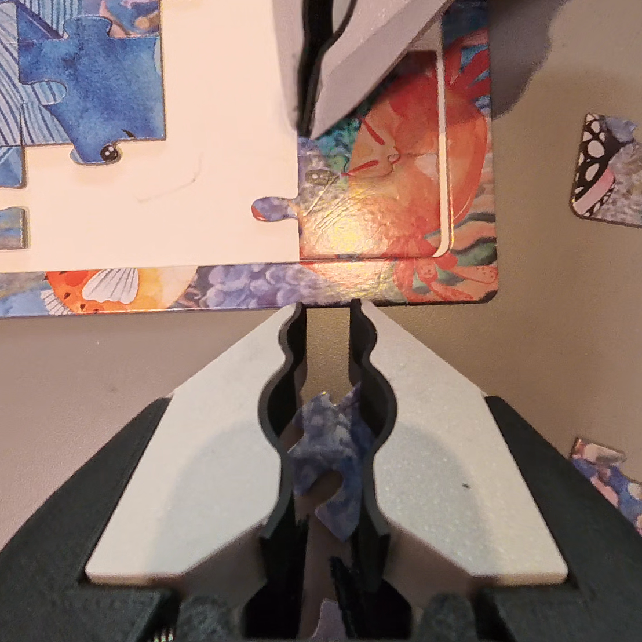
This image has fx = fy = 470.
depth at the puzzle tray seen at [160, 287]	15.7cm
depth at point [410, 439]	8.3cm
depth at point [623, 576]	5.9cm
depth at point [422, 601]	6.8cm
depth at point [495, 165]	15.8cm
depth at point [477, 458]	7.8cm
